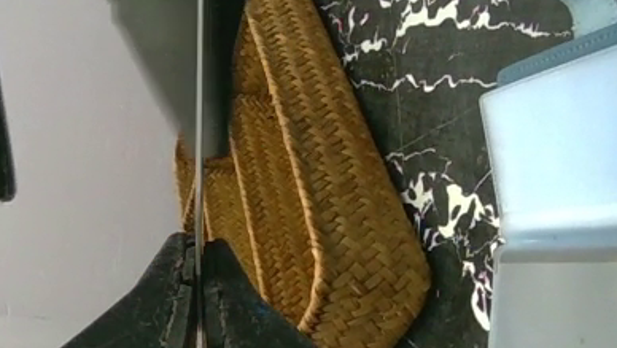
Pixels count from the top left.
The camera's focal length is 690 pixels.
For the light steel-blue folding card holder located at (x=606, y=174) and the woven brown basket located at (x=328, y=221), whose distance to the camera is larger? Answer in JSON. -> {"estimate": "woven brown basket"}
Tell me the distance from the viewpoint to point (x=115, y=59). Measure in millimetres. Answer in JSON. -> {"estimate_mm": 730}
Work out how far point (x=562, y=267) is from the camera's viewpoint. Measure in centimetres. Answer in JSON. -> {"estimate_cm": 26.1}
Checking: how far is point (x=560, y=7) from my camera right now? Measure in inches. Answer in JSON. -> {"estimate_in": 11.5}
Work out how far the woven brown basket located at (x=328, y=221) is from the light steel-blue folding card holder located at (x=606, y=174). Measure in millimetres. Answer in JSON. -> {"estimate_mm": 146}
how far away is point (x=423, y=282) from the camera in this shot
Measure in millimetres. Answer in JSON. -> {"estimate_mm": 359}
